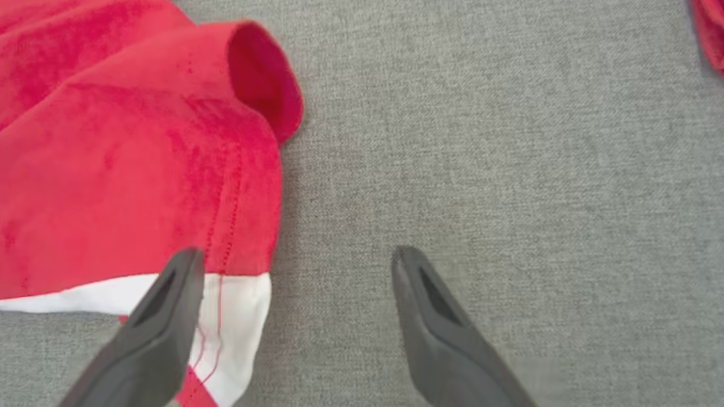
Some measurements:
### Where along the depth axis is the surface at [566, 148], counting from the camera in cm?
15.0 cm.

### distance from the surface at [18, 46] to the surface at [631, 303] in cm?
21.1 cm.

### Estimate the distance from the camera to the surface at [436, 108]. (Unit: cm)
15.9 cm.

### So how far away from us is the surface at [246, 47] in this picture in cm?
12.6 cm.

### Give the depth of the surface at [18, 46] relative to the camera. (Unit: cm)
15.3 cm.

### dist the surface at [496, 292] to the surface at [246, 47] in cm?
9.8 cm.

